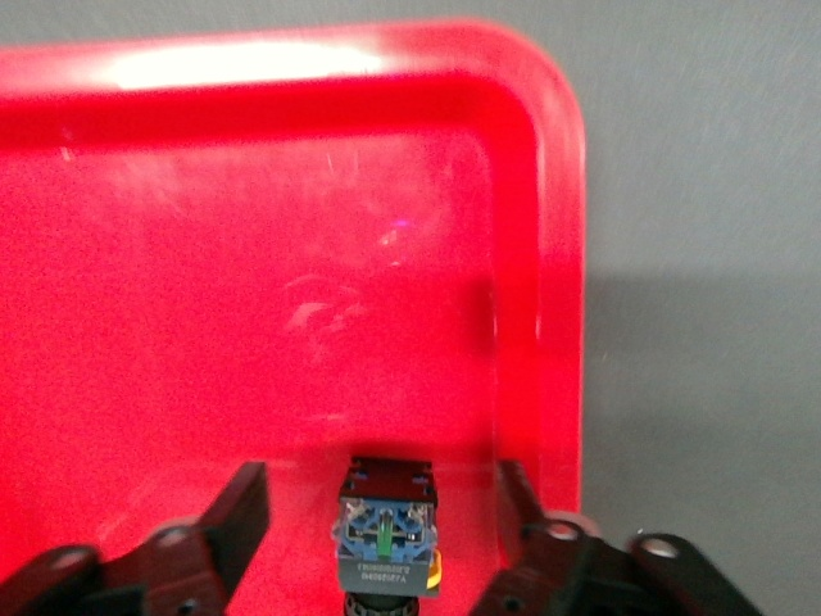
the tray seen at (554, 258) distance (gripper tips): 9.6 cm
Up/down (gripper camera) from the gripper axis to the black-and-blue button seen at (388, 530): down
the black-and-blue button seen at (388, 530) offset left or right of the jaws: right: 0.1 cm
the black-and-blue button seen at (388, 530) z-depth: 17.3 cm
